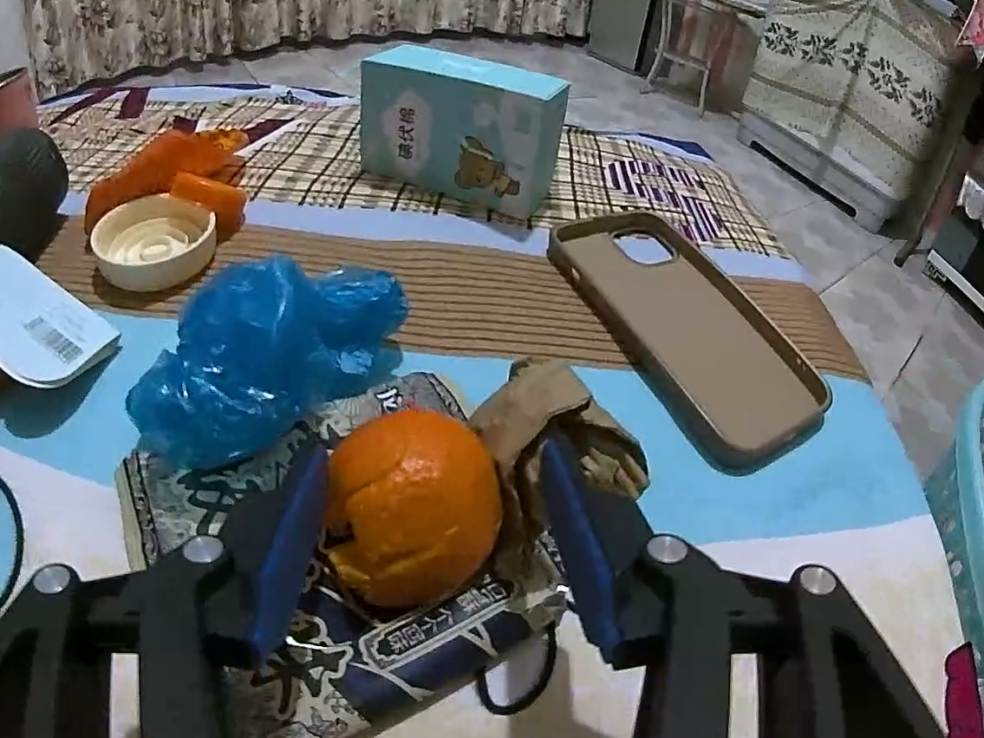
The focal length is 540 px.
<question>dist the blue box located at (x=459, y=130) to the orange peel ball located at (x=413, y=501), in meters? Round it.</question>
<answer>0.21 meters</answer>
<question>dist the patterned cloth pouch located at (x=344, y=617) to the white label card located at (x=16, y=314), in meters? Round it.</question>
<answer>0.16 meters</answer>
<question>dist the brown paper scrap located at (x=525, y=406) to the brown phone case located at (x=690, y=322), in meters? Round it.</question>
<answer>0.13 meters</answer>
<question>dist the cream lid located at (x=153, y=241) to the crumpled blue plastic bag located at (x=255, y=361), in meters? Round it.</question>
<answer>0.14 meters</answer>
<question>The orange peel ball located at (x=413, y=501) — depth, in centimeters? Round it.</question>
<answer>11 centimeters</answer>
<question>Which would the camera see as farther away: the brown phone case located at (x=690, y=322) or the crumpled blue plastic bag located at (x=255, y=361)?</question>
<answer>the brown phone case</answer>
